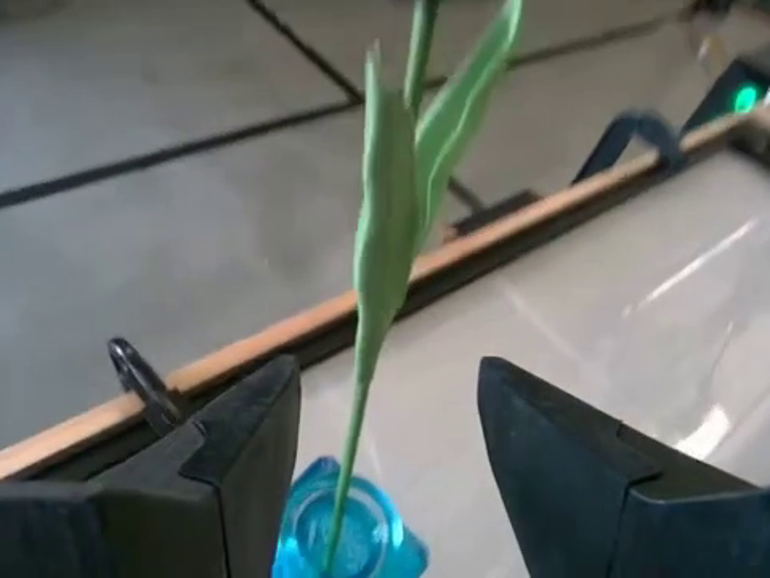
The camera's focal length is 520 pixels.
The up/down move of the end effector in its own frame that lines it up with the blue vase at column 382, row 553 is 102 mm down.
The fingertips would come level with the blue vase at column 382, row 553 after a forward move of 53 mm.
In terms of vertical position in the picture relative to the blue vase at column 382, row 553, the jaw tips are further up.
